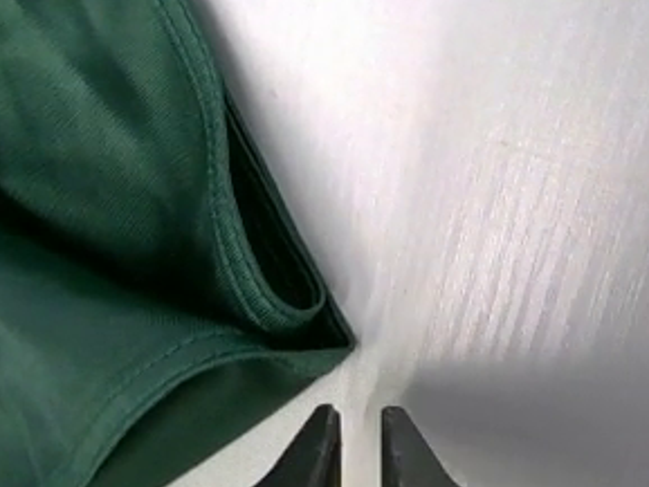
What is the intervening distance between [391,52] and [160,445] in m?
0.090

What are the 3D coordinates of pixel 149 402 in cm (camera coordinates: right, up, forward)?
(-3.2, -2.9, 16.2)

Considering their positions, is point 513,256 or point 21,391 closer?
point 513,256

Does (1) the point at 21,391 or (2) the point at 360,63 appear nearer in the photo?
(2) the point at 360,63

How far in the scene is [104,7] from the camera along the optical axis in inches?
7.57

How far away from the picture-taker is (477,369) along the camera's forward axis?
14.0 cm

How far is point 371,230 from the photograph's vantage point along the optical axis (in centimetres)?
15.2

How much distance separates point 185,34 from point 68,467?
93 mm

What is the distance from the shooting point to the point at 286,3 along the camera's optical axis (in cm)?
16.0

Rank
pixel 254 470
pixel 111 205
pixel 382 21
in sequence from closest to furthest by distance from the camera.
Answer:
pixel 382 21 → pixel 254 470 → pixel 111 205

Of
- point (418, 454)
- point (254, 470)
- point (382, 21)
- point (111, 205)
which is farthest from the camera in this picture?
point (111, 205)

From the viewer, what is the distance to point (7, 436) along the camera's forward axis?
21.9cm

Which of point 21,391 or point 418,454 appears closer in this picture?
point 418,454

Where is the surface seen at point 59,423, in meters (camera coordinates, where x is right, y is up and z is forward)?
(-0.056, -0.038, 0.186)

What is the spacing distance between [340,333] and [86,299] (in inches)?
2.20

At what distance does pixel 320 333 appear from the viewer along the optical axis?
0.159m

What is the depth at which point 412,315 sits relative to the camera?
14.8 cm

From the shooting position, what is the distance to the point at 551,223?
0.130 meters

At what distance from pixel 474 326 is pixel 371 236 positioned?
0.025 m

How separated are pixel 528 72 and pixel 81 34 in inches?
4.26

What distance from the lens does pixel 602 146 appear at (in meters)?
0.124

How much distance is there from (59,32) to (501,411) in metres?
0.131

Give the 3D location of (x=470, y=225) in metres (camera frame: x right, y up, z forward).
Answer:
(0.023, 0.003, 0.139)
